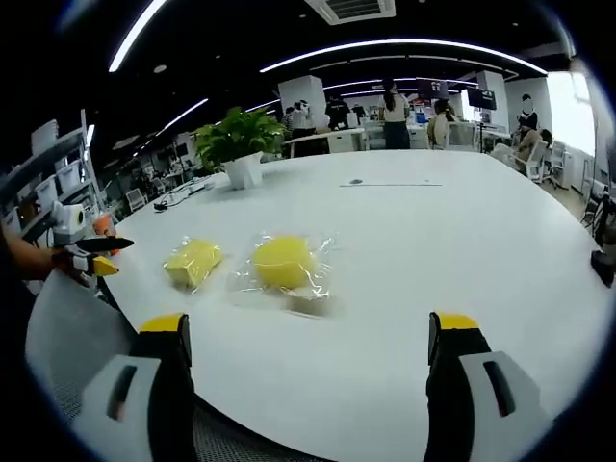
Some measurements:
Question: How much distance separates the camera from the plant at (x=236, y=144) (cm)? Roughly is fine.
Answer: 68cm.

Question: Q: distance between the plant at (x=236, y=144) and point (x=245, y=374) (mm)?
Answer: 730mm.

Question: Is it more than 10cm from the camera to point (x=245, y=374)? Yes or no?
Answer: Yes.

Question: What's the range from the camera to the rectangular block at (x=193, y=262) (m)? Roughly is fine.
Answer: 0.29m.

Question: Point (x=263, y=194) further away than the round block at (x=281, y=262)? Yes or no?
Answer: Yes.

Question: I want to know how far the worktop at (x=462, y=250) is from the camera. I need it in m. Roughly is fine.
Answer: 0.23m.

